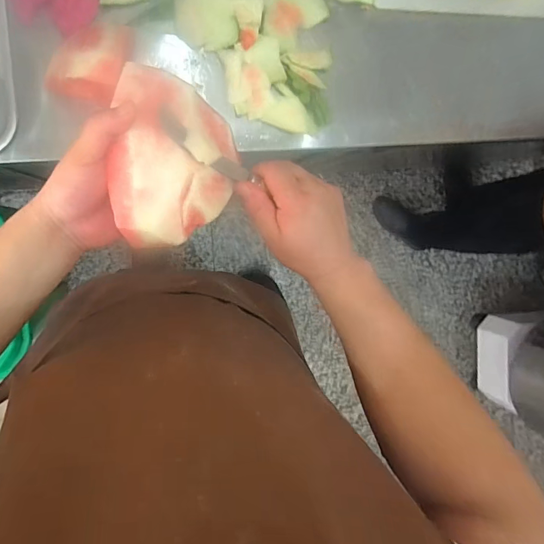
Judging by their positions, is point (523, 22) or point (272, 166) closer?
point (272, 166)

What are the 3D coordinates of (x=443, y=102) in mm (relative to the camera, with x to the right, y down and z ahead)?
(322, -330, 792)

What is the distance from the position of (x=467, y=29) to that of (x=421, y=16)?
0.316 feet

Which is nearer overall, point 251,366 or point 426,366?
point 251,366

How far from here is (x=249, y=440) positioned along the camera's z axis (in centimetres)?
25.2

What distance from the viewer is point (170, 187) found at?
34.1 cm

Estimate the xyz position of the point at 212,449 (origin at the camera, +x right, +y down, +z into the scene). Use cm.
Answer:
(-3.6, 10.1, 23.6)

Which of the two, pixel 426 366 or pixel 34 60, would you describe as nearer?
pixel 426 366

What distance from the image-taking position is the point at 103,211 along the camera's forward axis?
346 millimetres

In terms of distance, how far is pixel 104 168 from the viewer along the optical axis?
325mm

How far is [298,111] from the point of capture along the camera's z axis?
67.7 centimetres

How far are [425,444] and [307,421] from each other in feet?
0.419

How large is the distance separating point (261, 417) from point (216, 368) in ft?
0.157

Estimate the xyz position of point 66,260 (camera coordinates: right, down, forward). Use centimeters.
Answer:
(-19.2, -1.1, 34.5)

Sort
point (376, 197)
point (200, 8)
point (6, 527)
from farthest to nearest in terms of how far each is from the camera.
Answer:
point (376, 197)
point (200, 8)
point (6, 527)

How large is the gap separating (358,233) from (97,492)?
5.168 ft

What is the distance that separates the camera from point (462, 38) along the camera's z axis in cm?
77.8

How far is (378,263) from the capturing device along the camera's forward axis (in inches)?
67.74

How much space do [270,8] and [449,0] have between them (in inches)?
13.91

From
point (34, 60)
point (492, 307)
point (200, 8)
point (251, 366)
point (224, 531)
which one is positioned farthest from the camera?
point (492, 307)

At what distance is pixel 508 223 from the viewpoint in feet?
4.849

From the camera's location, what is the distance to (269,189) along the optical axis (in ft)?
1.283

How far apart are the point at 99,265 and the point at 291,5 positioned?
1086 millimetres
